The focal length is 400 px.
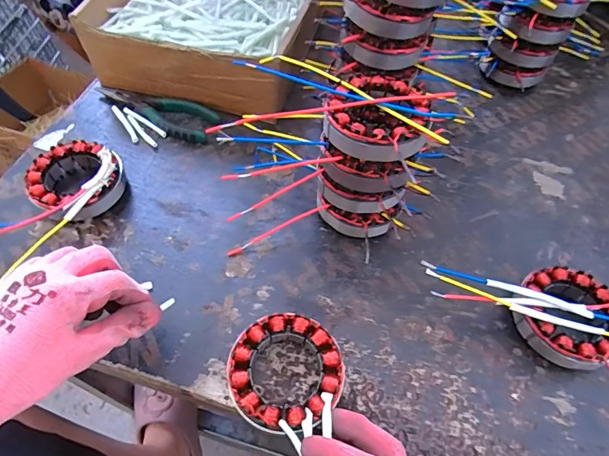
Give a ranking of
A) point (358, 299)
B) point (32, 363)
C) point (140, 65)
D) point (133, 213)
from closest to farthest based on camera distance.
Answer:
point (32, 363)
point (358, 299)
point (133, 213)
point (140, 65)

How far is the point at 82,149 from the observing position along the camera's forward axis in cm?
41.6

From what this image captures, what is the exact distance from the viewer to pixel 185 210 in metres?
0.416

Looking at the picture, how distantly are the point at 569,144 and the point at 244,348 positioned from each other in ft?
1.560

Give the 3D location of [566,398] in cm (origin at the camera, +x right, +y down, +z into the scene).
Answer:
(21.5, 14.0, 33.1)

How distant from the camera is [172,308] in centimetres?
35.6

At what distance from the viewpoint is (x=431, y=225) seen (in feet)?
1.391

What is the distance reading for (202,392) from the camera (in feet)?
1.048

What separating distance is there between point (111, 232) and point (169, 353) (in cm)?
14.0

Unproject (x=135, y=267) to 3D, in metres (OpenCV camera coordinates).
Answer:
(-0.156, 0.037, 0.374)

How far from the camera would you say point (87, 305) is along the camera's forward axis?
0.259 m

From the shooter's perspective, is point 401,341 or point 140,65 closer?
point 401,341

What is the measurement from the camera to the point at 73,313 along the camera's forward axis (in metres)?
0.252

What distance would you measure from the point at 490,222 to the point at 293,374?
10.35 inches

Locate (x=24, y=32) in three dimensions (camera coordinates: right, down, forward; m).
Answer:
(-0.722, -0.505, 1.049)

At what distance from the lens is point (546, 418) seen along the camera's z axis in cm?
32.1

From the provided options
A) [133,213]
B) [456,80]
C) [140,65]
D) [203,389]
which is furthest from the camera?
[456,80]

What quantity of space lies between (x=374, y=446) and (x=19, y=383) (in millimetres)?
217

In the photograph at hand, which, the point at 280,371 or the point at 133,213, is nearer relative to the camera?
the point at 280,371

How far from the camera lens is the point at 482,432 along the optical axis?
313mm

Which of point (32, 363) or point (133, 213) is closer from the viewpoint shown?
point (32, 363)

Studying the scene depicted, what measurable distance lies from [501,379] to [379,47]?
0.321m

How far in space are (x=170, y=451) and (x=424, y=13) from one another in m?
0.634
